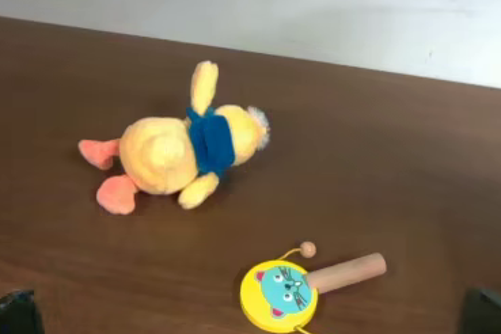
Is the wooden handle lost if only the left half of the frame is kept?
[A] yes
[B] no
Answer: [A]
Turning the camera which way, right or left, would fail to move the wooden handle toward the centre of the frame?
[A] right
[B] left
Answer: [B]
